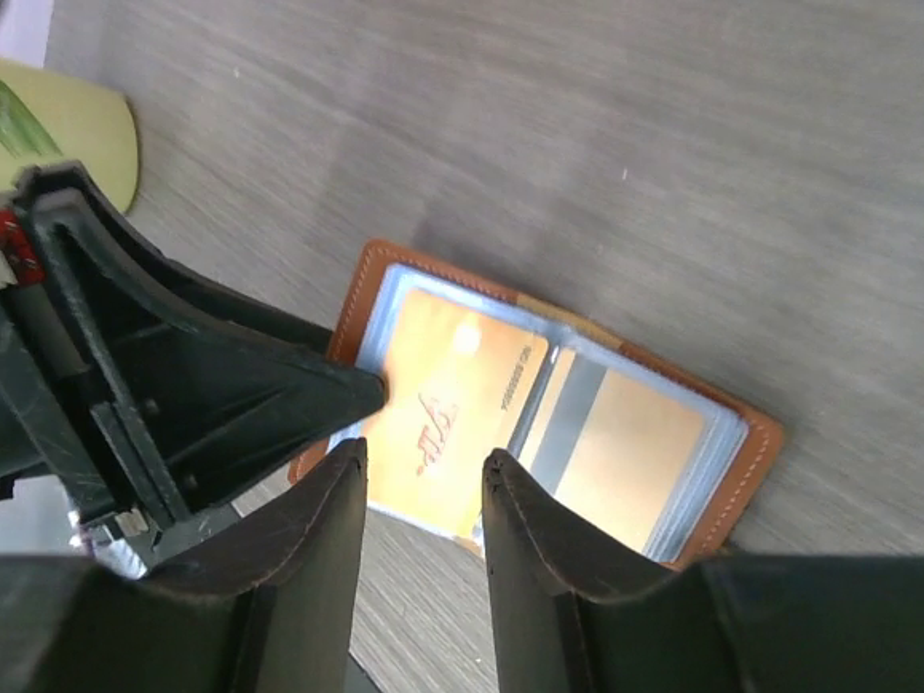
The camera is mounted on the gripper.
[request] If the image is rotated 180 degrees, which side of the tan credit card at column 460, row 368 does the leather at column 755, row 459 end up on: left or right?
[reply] Left
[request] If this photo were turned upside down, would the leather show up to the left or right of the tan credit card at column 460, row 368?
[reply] Left
